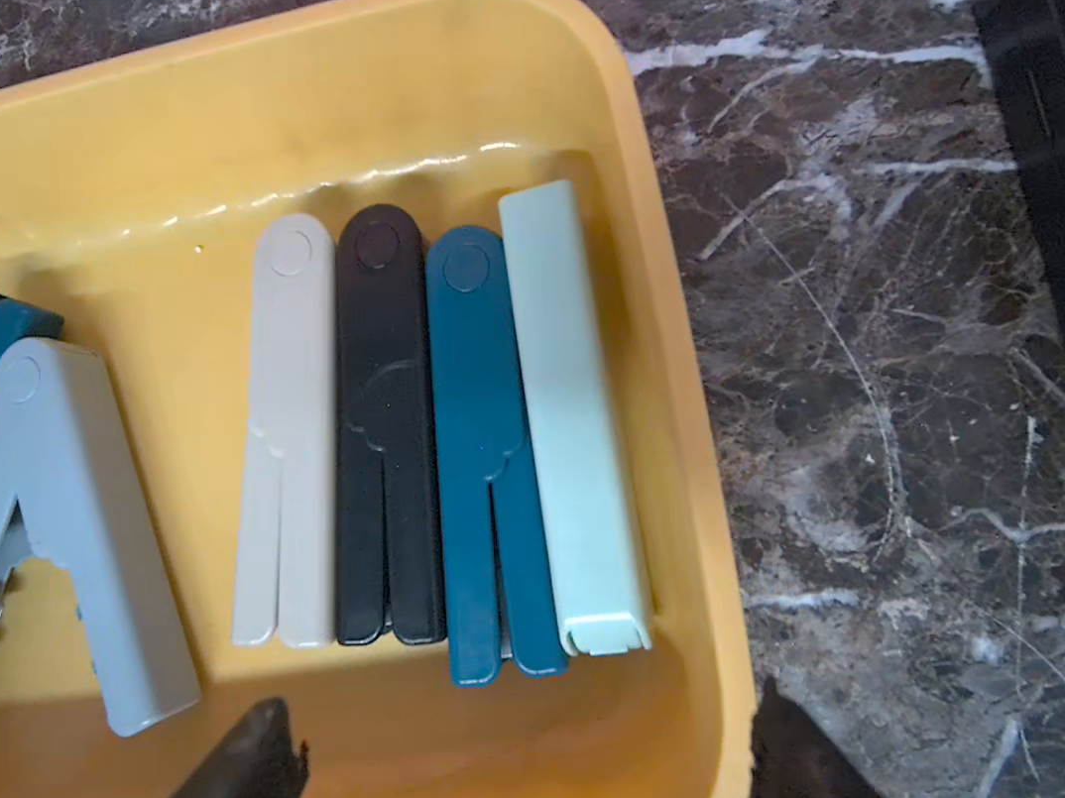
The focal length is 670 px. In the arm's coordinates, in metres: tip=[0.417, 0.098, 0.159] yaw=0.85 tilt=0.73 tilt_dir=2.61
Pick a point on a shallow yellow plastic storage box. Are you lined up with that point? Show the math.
Shallow yellow plastic storage box: pixel (693, 458)
Spot straight below the gripper: (580, 625)
Offset right in the picture ~ 0.033 m
Offset up in the picture ~ 0.042 m
Picture right, in the arm's axes = (cos(yaw), sin(yaw)) = (cos(0.85), sin(0.85)) = (0.660, 0.751)
Picture up, in the arm's axes = (-sin(yaw), cos(yaw)) = (-0.751, 0.660)
Move = offset right * picture right + offset up * picture up = 0.033 * (0.660, 0.751) + 0.042 * (-0.751, 0.660) = (-0.010, 0.053) m
Goal = tip + move = (0.417, 0.098) + (-0.010, 0.053) = (0.407, 0.151) m
Length of the move = sqrt((-0.010)**2 + 0.053**2) = 0.054 m
Lined up (within 0.02 m)? 0.054 >= 0.02, so no
